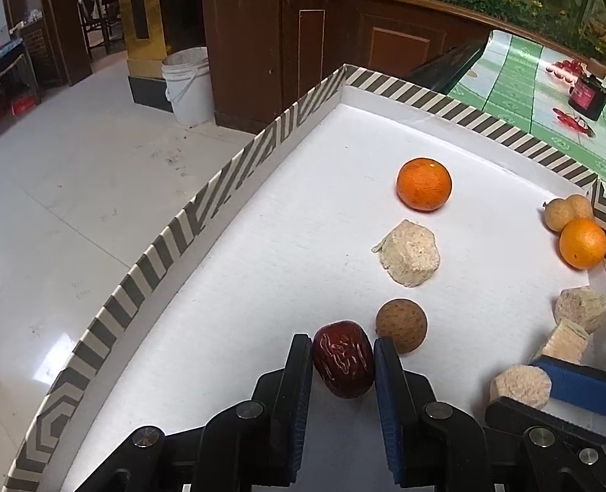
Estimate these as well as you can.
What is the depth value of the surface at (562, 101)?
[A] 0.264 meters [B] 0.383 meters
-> B
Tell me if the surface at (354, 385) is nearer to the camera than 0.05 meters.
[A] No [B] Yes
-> A
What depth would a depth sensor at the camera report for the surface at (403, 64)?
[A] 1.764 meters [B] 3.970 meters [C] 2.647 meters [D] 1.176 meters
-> D
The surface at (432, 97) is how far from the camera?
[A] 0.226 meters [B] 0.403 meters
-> A
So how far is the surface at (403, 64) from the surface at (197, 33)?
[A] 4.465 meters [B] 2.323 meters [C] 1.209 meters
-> C
